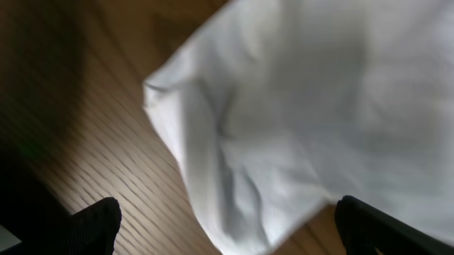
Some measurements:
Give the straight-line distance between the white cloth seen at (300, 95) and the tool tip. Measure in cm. Distance is 12.2 cm.
